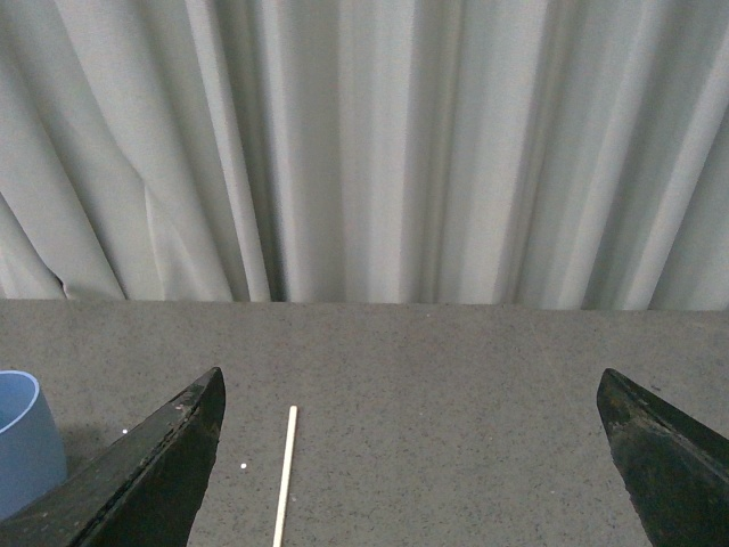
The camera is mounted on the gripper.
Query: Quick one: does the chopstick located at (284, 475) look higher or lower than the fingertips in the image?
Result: lower
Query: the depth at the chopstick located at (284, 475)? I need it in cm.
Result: 40.0 cm
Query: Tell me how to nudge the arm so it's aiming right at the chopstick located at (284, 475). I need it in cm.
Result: left: 8.0 cm / down: 28.2 cm
